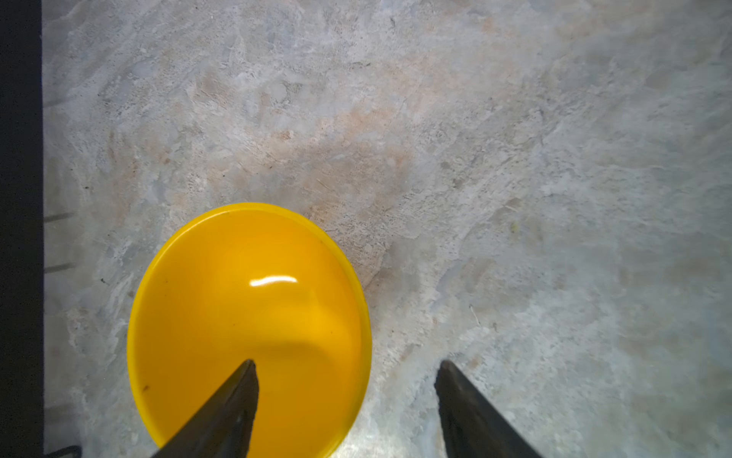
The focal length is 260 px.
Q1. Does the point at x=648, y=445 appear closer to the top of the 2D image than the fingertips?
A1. No.

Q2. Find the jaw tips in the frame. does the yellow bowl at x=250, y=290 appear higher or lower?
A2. In the frame, the yellow bowl at x=250, y=290 appears higher than the jaw tips.

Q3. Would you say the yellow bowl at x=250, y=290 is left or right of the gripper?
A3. From what I can see, left.

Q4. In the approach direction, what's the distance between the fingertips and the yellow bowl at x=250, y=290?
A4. About 0.059 metres, forward only.

